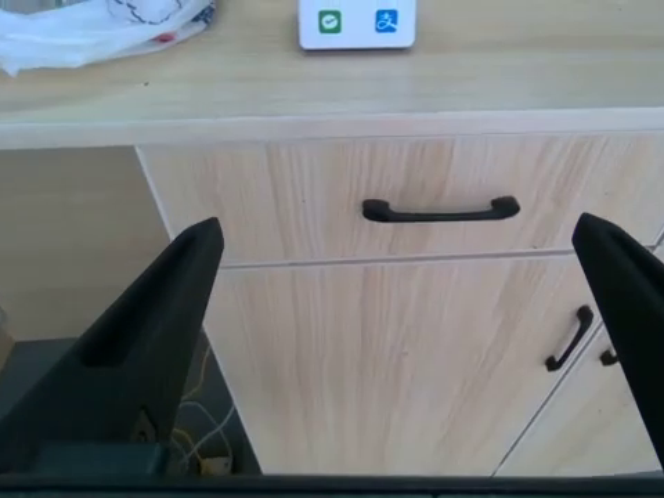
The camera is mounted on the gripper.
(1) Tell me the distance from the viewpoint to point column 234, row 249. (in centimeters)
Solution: 41.7 cm
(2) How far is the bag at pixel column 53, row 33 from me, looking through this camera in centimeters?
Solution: 33.5 cm
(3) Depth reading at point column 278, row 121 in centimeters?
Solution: 32.1 cm
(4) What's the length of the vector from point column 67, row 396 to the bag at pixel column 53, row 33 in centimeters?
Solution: 35.1 cm
